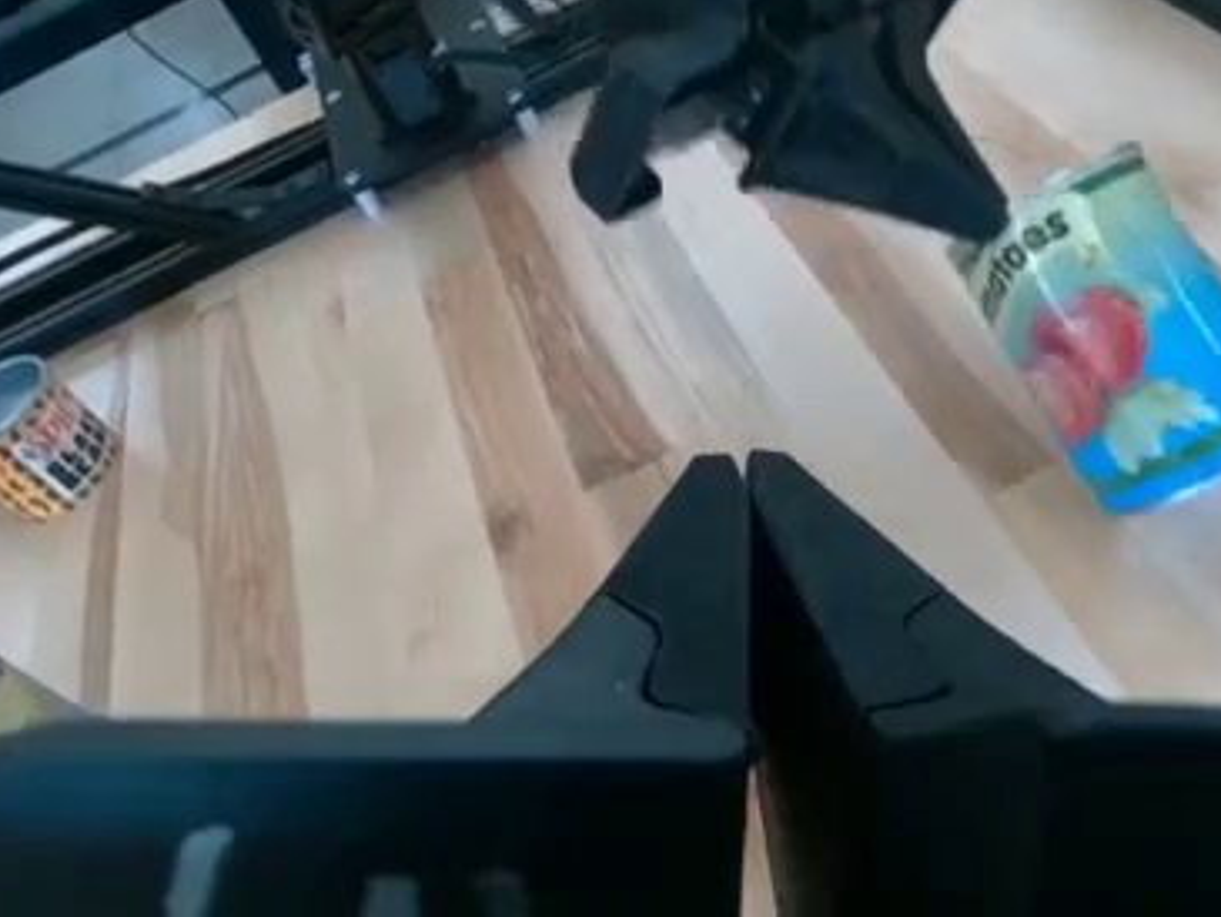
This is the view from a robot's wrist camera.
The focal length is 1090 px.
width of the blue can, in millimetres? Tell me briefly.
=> roughly 61 mm
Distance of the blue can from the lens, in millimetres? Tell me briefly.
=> Close to 317 mm.
